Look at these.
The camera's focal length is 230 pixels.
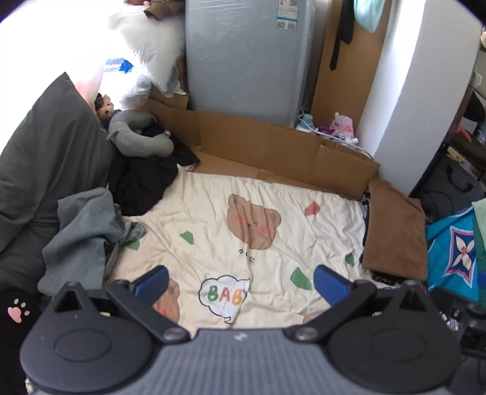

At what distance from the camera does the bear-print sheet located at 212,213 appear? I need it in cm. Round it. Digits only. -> 77
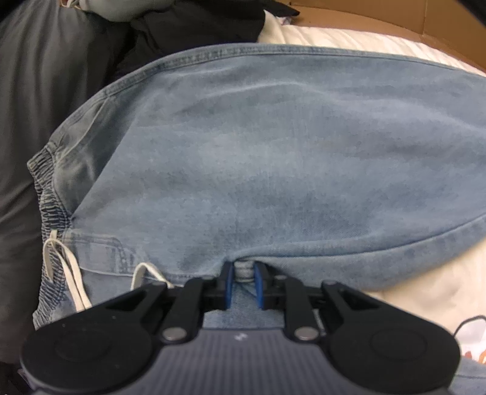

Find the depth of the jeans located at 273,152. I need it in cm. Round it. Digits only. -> 19
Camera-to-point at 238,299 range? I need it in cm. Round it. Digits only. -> 15
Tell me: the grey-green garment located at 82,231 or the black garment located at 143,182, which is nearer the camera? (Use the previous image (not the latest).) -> grey-green garment
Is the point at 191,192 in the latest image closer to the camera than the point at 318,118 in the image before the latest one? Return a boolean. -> true
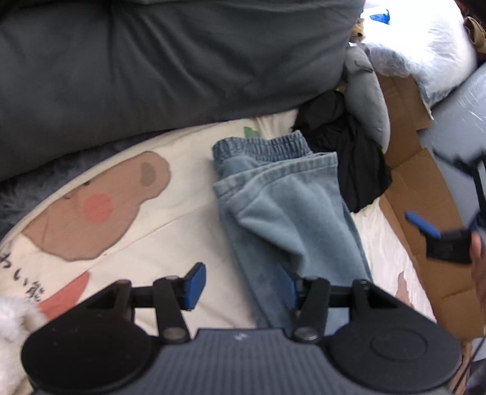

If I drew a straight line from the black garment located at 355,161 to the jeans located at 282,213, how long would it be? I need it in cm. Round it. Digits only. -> 23
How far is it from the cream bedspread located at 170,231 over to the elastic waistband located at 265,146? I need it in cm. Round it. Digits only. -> 18
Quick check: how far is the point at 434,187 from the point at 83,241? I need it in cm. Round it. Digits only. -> 84
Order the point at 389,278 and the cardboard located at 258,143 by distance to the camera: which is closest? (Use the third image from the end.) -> point at 389,278
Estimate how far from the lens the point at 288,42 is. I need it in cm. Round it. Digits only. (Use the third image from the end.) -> 57
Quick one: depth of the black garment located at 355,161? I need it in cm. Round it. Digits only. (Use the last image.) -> 39
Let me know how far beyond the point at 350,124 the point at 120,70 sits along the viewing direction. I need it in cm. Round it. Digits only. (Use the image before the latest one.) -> 5
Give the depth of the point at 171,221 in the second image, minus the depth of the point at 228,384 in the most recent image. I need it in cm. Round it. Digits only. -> 15
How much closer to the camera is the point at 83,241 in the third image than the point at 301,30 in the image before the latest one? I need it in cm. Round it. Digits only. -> 6
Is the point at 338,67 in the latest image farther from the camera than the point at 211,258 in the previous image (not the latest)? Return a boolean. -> true
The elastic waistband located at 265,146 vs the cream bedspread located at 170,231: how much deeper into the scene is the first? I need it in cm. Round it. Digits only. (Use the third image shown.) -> 6
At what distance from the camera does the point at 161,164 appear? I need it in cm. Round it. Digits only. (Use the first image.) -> 77
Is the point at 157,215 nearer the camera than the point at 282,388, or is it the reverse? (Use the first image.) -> point at 282,388
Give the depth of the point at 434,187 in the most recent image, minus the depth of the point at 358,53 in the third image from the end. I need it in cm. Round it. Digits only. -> -14
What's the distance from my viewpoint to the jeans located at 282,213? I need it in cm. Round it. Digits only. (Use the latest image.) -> 28
